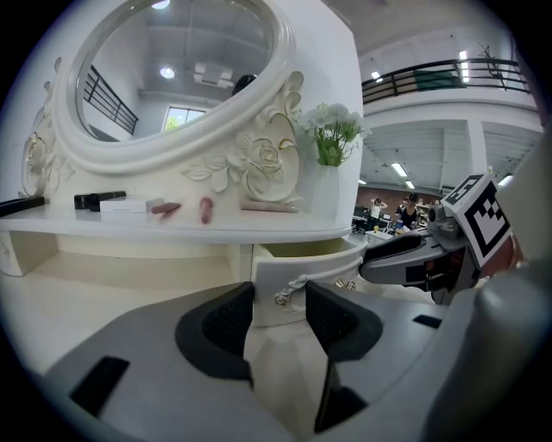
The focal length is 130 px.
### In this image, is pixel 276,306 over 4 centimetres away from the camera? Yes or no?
yes

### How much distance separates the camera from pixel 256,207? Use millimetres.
Roughly 230 millimetres.

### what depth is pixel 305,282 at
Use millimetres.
Around 99 millimetres.

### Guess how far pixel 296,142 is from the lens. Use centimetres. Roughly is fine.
It's 25 centimetres away.

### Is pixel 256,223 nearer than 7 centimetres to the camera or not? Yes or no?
no

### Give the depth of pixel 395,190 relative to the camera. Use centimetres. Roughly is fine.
366 centimetres, roughly.

